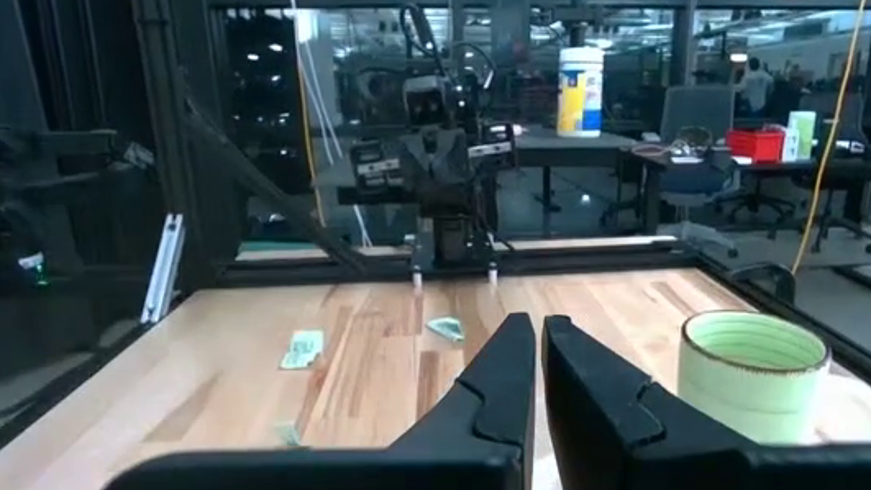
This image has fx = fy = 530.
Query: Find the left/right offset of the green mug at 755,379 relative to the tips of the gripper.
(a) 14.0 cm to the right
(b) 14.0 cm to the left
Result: a
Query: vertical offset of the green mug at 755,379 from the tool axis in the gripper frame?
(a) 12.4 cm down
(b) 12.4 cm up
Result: a
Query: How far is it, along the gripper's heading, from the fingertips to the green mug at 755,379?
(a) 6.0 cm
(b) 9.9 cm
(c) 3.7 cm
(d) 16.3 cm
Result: d
